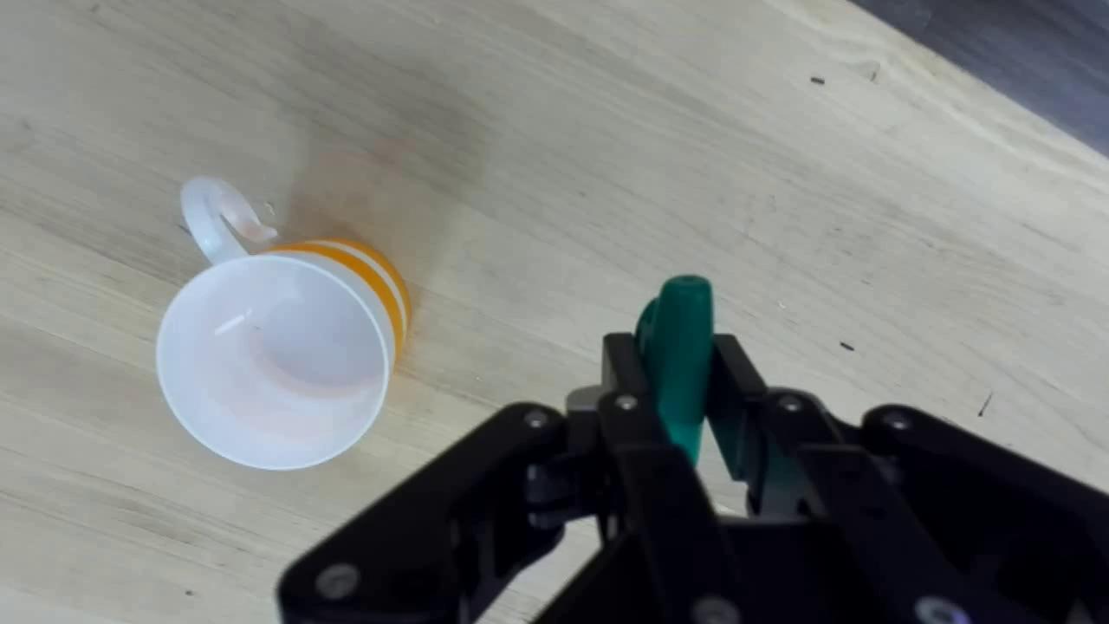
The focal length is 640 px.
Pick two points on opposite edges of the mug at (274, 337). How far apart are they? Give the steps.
Physical size ≈ 7.1 cm
Edge pixels: (170, 301), (390, 377)
Size in pixels = √((390 - 170)² + (377 - 301)²) = 233 px
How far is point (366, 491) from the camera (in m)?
0.31
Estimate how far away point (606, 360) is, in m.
0.16
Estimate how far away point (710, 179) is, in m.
0.29
